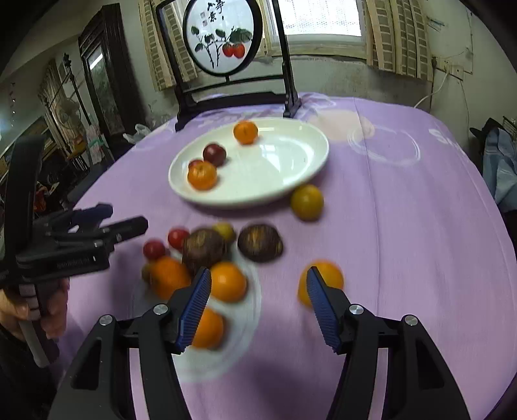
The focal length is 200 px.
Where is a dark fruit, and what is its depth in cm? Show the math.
Location: (259, 242)
Opposite edges: (241, 252), (278, 234)
Apparent span = sqrt((278 - 241)^2 + (252 - 234)^2) = 41 px
Real span: about 4.0 cm
Depth = focal length * real span / apparent span = 200 * 4.0 / 41 = 19.5 cm
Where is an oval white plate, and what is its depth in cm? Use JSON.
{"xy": [290, 151], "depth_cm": 31.8}
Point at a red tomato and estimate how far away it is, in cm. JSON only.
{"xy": [176, 236], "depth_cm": 20.8}
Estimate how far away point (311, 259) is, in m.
0.192
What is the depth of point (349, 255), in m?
0.185
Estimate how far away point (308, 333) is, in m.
0.144
